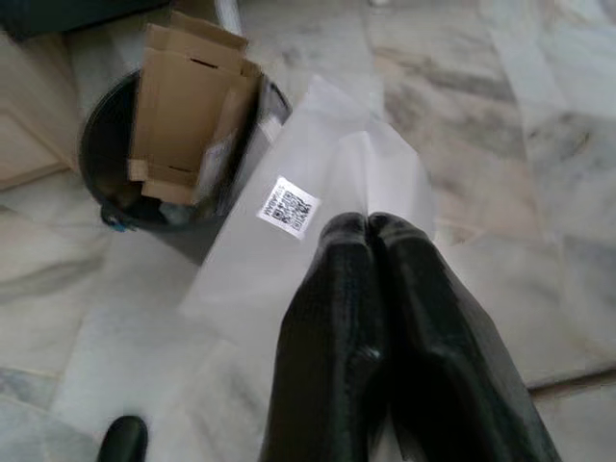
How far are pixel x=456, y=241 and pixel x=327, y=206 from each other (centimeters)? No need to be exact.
73 cm
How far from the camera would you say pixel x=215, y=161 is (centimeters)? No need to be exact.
53 cm
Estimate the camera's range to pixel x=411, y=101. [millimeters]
899 mm
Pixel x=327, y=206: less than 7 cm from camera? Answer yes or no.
No
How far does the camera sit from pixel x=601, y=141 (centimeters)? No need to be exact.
86 cm
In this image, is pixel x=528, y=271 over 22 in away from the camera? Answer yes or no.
Yes
